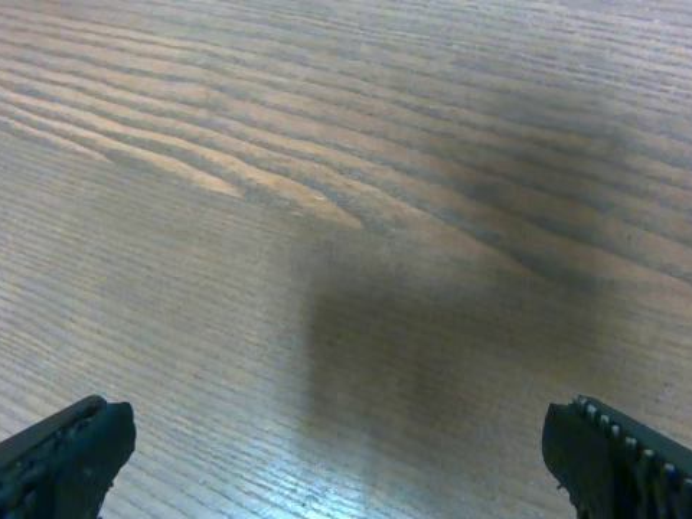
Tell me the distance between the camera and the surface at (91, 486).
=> It's roughly 8.3 centimetres from the lens.
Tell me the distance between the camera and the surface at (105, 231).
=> It's roughly 22.5 centimetres from the lens.
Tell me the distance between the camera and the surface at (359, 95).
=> It's roughly 23.0 centimetres from the lens.
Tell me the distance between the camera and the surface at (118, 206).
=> It's roughly 22.8 centimetres from the lens.
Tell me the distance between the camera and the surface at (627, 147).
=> It's roughly 20.4 centimetres from the lens.
